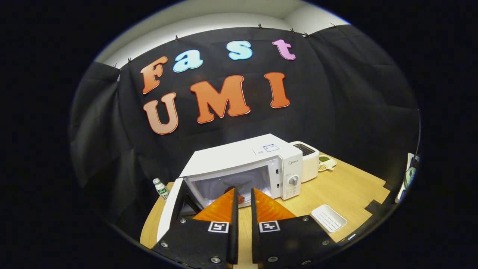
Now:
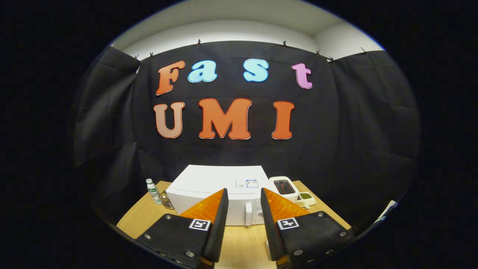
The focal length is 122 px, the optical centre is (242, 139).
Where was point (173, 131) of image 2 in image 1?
[169, 124]
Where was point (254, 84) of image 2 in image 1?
[241, 62]
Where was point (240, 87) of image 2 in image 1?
[228, 66]
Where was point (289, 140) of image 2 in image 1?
[289, 107]
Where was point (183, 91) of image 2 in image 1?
[171, 82]
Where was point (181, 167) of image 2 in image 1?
[186, 157]
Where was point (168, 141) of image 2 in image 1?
[166, 138]
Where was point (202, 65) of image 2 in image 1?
[185, 55]
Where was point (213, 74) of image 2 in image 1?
[198, 60]
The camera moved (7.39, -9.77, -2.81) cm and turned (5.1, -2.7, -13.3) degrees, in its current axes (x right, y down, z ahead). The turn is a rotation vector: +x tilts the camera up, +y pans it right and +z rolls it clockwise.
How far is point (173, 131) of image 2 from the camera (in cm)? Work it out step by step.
Same point in image 1: (169, 124)
Lens distortion: too large to triangulate
Depth by eye ≈ 79.6 cm
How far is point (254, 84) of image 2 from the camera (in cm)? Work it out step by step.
Same point in image 1: (241, 62)
Lens distortion: too large to triangulate
Depth by eye ≈ 75.5 cm
